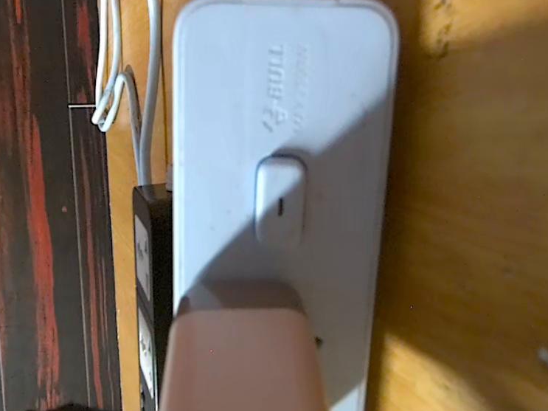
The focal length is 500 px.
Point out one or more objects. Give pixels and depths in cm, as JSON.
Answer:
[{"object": "long white power strip", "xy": [279, 102], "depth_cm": 9.2}, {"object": "pink square charger plug", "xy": [241, 388], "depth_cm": 7.8}]

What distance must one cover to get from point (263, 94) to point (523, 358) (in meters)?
0.060

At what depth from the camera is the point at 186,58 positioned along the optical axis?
8.9 centimetres

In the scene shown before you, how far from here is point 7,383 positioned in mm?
668

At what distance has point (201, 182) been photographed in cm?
9.5

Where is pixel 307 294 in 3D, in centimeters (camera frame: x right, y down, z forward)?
(0.6, 1.7, 10.4)

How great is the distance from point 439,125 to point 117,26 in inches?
15.98

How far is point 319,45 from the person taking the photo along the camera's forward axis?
0.296 ft

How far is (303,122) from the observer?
0.094 meters

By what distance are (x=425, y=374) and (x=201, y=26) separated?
3.16 inches

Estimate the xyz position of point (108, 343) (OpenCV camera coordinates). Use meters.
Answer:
(-0.247, 0.189, 0.725)

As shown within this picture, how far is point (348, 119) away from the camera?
3.72 inches

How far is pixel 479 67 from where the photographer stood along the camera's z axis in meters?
0.088

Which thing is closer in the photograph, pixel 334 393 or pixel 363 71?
pixel 363 71

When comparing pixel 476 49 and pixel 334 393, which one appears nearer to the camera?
pixel 476 49

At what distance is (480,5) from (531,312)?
1.90 inches

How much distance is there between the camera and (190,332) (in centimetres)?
8.9
